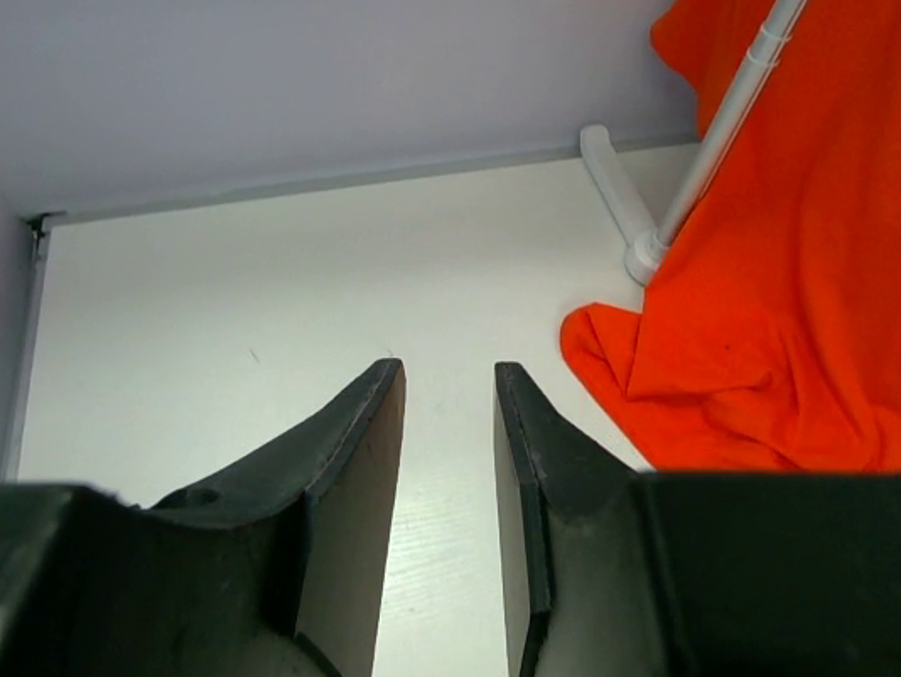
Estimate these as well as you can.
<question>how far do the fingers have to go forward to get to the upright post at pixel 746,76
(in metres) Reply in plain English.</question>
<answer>The approach depth from the fingertips to the upright post at pixel 746,76 is about 0.346 m.</answer>
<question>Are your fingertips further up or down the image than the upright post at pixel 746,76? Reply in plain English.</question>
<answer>The fingertips are further down in the image.</answer>
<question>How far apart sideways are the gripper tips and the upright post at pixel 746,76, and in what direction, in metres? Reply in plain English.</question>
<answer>For the fingers to line up with the upright post at pixel 746,76, the hand should shift 0.205 m to the right.</answer>
